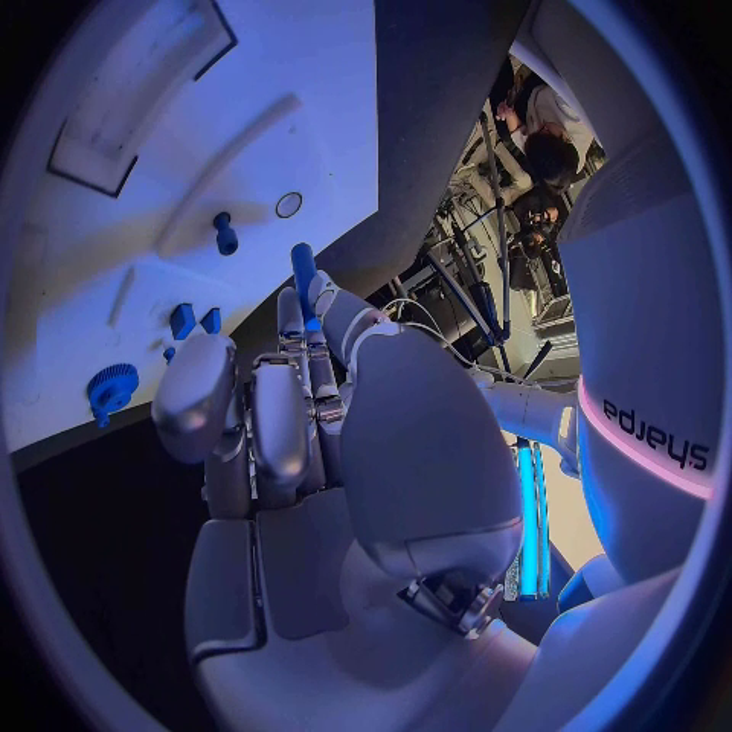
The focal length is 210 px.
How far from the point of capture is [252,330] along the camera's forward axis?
0.995 feet

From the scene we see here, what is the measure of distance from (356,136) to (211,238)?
0.116 metres

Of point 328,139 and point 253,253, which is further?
point 253,253

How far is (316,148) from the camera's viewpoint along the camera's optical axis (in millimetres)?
105

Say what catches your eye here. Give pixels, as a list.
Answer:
- slim blue peg (304, 273)

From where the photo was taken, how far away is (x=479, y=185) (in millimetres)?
1956

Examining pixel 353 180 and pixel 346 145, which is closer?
pixel 346 145

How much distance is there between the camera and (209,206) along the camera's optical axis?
3.42 inches

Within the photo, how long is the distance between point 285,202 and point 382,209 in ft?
0.478

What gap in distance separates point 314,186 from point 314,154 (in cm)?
2.6

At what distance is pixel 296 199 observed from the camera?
13.2cm

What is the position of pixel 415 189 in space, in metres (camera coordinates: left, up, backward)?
(-0.072, 0.185, -0.228)

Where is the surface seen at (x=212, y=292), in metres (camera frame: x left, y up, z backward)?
(0.132, 0.053, -0.152)

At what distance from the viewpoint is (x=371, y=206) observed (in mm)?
210

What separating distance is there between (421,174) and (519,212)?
9.685ft

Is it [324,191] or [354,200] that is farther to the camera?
[354,200]

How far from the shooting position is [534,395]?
323 mm

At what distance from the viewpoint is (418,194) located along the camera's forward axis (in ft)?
0.795
